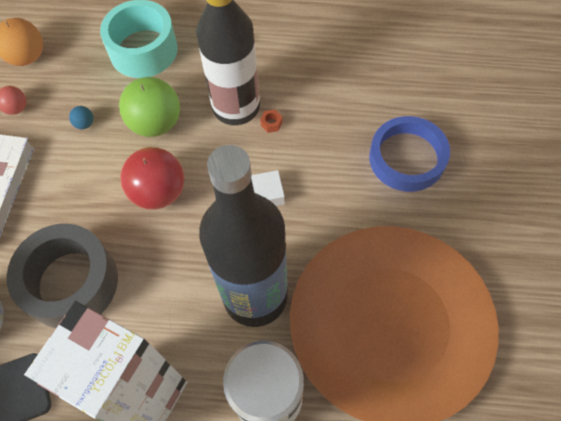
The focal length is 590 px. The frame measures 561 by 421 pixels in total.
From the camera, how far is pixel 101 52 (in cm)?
84.3

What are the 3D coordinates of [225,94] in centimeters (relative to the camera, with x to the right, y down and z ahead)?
(-6.8, -14.3, 72.3)

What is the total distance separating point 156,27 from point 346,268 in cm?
45.0

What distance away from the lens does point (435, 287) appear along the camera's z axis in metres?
0.674

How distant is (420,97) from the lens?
79.6 centimetres

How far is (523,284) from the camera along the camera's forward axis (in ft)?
2.224

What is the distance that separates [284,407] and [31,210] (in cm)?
42.4

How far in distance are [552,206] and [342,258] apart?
0.268 m

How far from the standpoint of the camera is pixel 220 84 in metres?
0.707

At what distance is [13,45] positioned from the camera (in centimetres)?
78.8

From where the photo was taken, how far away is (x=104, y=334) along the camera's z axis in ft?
1.497

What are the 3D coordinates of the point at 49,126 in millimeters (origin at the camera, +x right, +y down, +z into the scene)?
(-313, -113, 789)

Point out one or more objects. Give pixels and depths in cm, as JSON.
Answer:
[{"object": "ball", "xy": [10, 99], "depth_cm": 76.8}]

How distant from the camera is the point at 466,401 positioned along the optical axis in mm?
606
